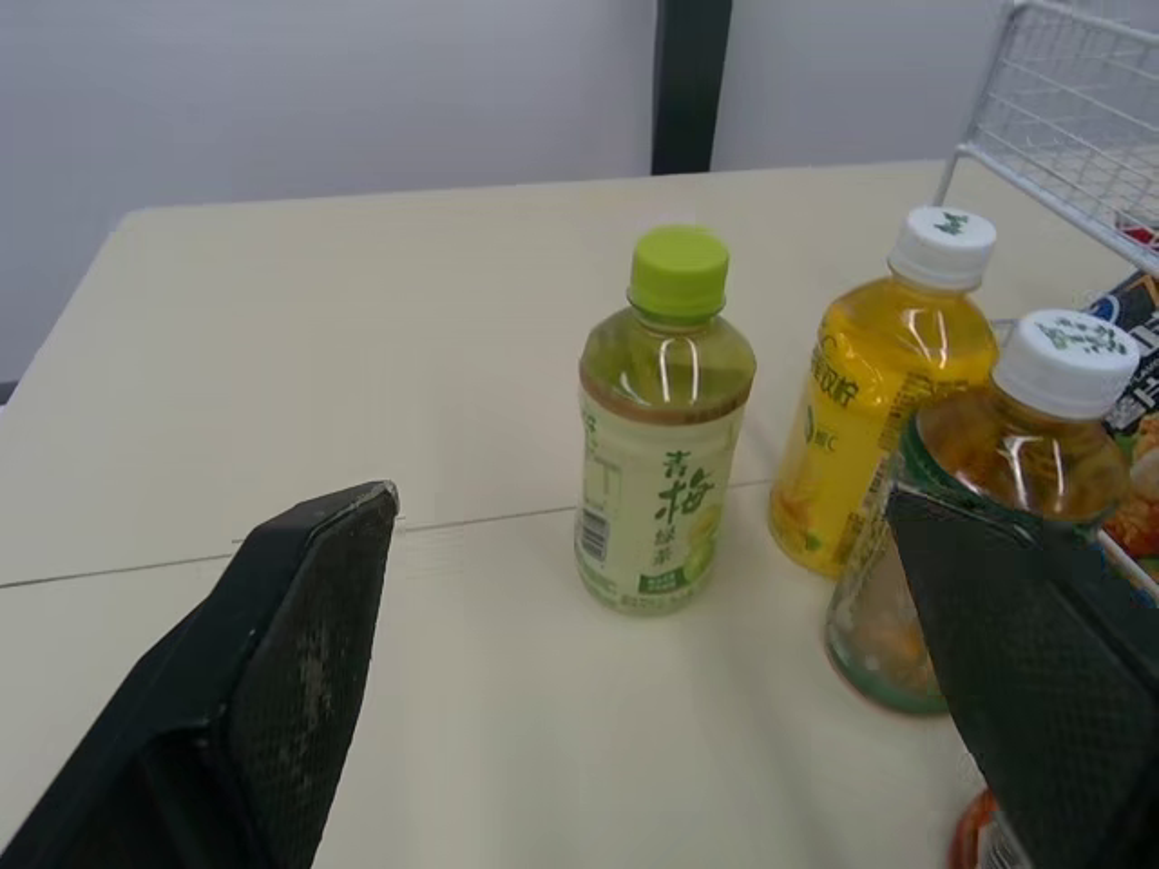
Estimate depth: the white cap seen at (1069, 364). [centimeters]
18.0 cm.

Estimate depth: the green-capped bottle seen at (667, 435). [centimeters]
23.3 cm.

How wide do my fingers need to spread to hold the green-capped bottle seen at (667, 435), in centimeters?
5.6 cm.

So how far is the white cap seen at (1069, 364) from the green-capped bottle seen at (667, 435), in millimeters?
112 mm.

